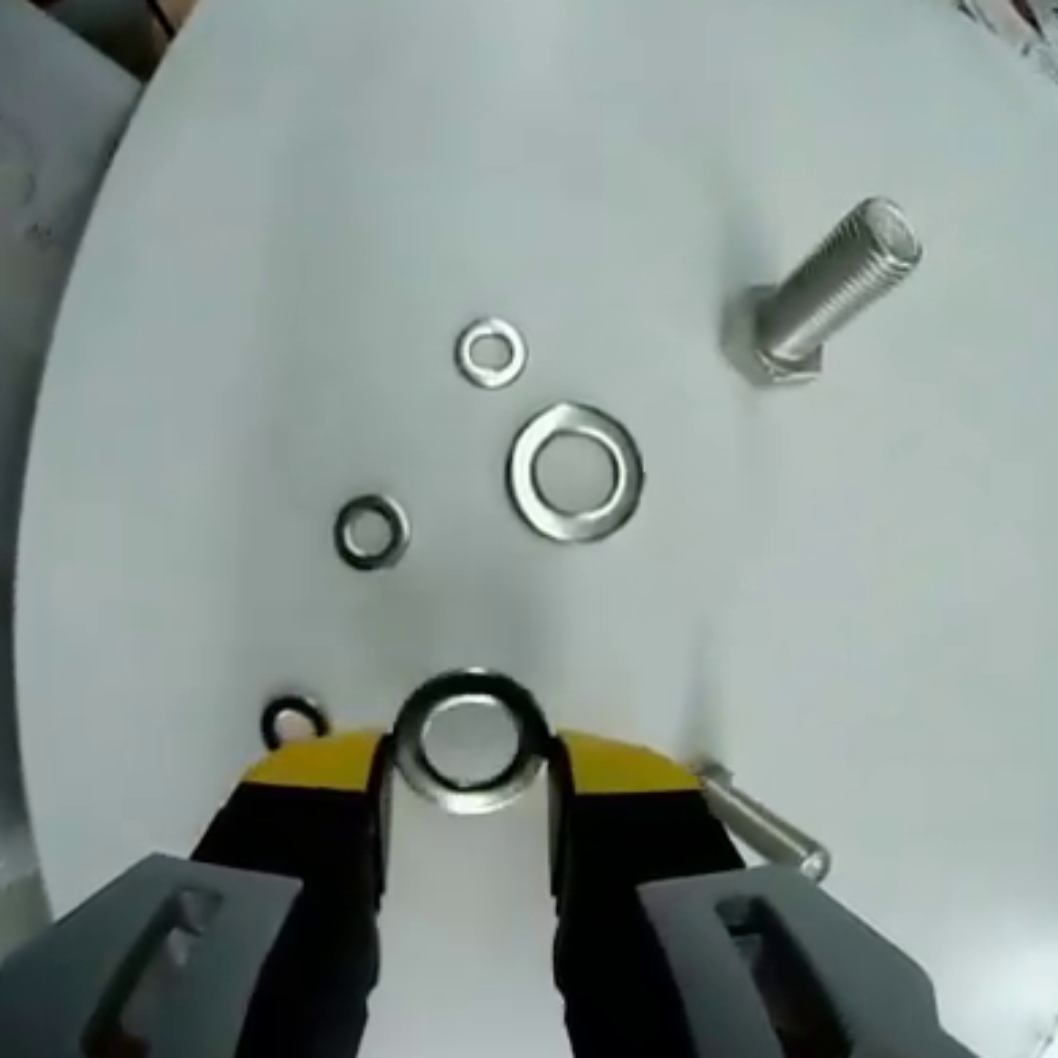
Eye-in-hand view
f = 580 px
Which object, the washer seen at (568,419) or the thin small bolt seen at (869,253), has more distance to the camera? the washer
What's the straight distance from the thin small bolt seen at (869,253) over to the washer seen at (568,419)? 3.4 inches
How wide do my fingers need to spread to hold the washer seen at (568,419)? 1.4 inches
